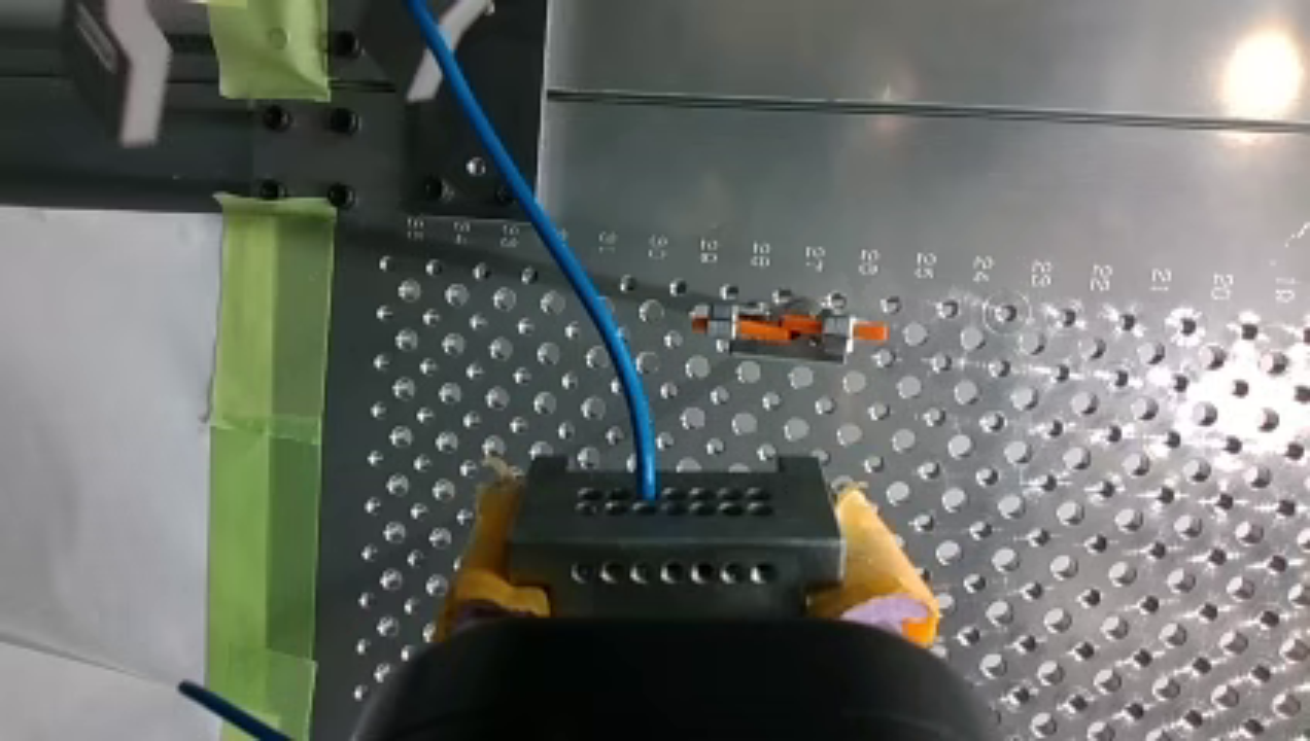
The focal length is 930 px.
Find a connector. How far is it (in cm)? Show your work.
Position in the image: (675, 535)
Edge pixels: (508, 537), (838, 537)
Span in pixels = 838 − 508 = 330 px
Physical span ≈ 4.0 cm
Distance from the camera = focal length × physical span ÷ span in pixels = 930 × 4.0 ÷ 330 = 11.3 cm
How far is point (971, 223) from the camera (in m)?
0.337
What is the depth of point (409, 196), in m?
0.373
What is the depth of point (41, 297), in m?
0.408
